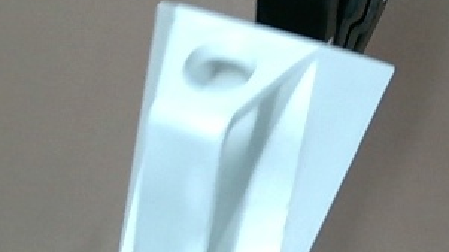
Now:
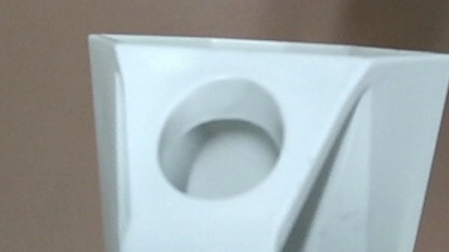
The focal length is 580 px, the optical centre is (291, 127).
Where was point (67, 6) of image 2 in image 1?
[77, 14]
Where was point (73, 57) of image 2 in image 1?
[78, 58]
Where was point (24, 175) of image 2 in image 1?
[27, 155]
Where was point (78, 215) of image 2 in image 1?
[69, 195]
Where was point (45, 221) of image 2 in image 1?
[41, 197]
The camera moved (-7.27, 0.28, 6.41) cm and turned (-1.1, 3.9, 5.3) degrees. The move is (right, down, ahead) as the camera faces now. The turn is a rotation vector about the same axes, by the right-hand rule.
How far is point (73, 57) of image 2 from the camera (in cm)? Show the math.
Match in image 1: (78, 58)
Lens distortion: small
Corrected for the turn = (78, 58) rotated by (1.1, -3.9, -5.3) degrees = (25, 67)
Disparity in x = 25 - 73 = -48 px
Pixels from centre = 25 - 291 = -266 px
Depth = (focal length * move right - pixels from centre * move ahead) / disparity = (580 * (-7.27) - (-266) * 6.41) / (-48) = (-4216.6 - (-1705.06)) / (-48) = -2511.54 / (-48) = 52.3 cm
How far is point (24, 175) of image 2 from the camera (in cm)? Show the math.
Match in image 1: (27, 155)
Lens distortion: small
Corrected for the turn = (27, 155) rotated by (1.1, -3.9, -5.3) degrees = (-18, 172)
Disparity in x = -18 - 24 = -42 px
Pixels from centre = -18 - 291 = -309 px
Depth = (focal length * move right - pixels from centre * move ahead) / disparity = (580 * (-7.27) - (-309) * 6.41) / (-42) = (-4216.6 - (-1980.69)) / (-42) = -2235.91 / (-42) = 53.2 cm
